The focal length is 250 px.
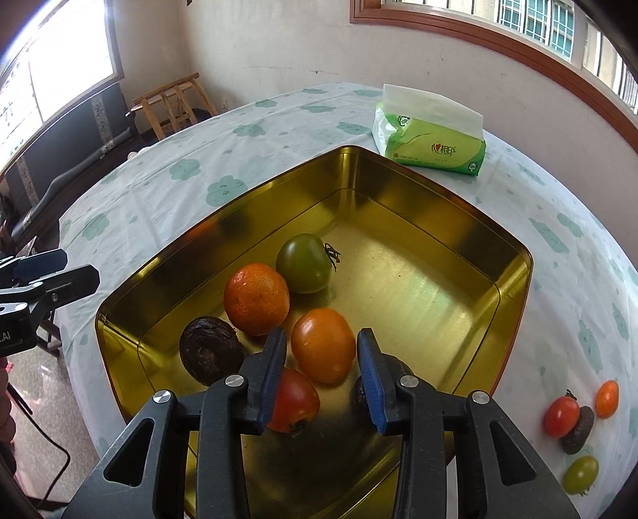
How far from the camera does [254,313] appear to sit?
0.416 feet

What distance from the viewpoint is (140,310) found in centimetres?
12.9

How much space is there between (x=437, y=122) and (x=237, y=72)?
1.703m

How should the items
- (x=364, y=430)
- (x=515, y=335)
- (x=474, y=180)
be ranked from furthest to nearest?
1. (x=474, y=180)
2. (x=364, y=430)
3. (x=515, y=335)

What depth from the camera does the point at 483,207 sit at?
22.2cm

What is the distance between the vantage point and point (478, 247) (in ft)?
0.521

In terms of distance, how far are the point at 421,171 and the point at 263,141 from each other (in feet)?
0.697

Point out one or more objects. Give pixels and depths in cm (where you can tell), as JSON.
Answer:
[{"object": "mandarin", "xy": [257, 298], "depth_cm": 12.7}, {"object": "gold tin", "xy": [514, 248], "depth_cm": 13.1}, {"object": "red tomato", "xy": [297, 399], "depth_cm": 10.0}, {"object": "green tissue pack", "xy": [431, 148], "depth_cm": 23.2}, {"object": "dark wrinkled fruit", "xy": [209, 351], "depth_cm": 11.5}, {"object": "small orange fruit", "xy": [607, 398]}]

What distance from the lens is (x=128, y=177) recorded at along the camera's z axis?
28.1 centimetres

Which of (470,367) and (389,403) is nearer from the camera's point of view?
(389,403)

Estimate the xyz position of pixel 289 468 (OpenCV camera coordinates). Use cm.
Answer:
(-1.7, 10.8, 10.2)

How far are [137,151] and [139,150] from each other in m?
0.015

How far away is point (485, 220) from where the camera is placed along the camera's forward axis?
0.466 ft

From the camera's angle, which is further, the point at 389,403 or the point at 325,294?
the point at 325,294

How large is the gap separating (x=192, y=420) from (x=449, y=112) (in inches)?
13.24

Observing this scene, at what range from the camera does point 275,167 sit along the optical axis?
257mm

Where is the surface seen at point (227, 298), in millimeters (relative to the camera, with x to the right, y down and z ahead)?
(-53, 16, 133)

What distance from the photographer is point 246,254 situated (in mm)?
184
